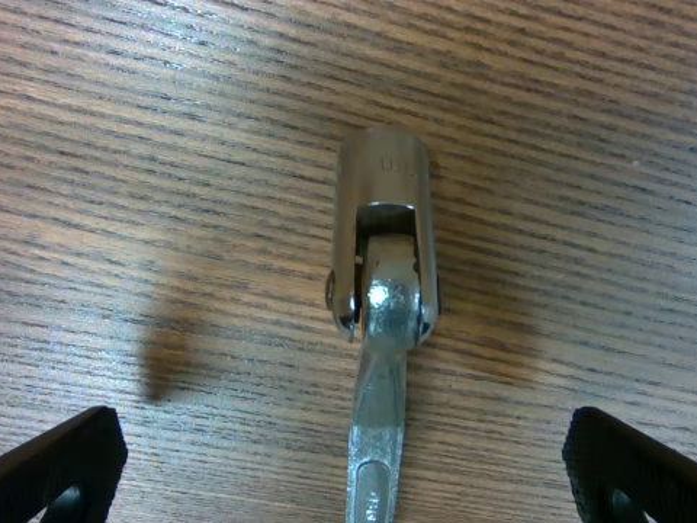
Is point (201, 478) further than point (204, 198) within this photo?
Yes

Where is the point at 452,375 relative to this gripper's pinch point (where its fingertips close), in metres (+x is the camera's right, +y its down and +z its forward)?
(0.024, -0.009, 0.010)

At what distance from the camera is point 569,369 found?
105mm

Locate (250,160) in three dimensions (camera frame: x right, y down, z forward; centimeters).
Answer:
(-1.9, -1.9, 9.0)

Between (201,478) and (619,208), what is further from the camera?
(201,478)

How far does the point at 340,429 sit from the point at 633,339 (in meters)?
0.068

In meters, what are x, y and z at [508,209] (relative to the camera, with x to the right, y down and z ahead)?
(0.032, -0.010, 0.093)

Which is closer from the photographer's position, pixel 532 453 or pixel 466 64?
pixel 466 64

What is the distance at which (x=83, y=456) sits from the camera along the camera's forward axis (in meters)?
0.082

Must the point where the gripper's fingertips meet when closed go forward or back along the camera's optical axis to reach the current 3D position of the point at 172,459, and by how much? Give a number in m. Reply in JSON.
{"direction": "forward", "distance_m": 0.018}

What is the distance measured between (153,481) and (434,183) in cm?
9.8

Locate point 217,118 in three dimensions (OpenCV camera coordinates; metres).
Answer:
(-0.024, -0.026, 0.087)

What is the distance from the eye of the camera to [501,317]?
0.330 feet

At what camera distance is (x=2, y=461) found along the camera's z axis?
6.8cm

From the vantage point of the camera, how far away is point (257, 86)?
8.5cm

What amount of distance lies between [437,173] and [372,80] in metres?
0.021

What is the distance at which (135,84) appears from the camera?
85 mm

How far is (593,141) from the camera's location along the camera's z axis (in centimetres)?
8.9

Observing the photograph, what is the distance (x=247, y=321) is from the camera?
101 mm

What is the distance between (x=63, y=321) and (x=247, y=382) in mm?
42

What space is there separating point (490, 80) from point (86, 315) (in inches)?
3.71

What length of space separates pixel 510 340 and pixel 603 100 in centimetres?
5.1

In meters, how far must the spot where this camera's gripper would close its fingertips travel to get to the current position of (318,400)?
0.014

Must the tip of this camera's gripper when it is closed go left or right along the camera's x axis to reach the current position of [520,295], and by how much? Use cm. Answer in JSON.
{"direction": "right", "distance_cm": 3.7}

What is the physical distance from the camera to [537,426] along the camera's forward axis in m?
0.110
